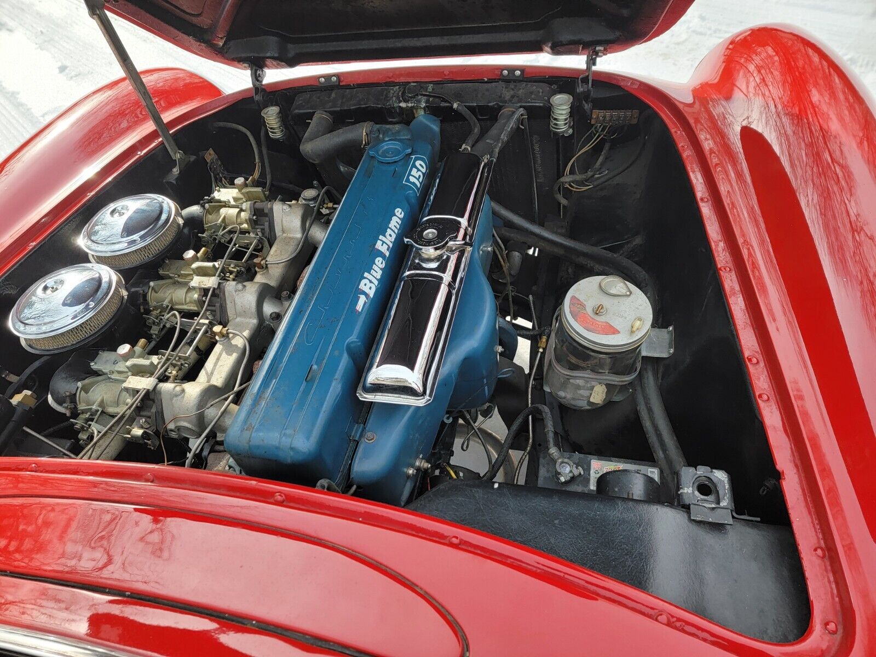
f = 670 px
how wide is the blue valve cover at pixel <335, 320>, more than 7 inches?
No.

From the image, estimate how long the chrome air cleaner at pixel <68, 307> really is. No need to be exact.
7 inches.

In the actual world, the blue valve cover at pixel <335, 320> is how far from the chrome air cleaner at pixel <68, 307>? No need to be exact.
16 inches.

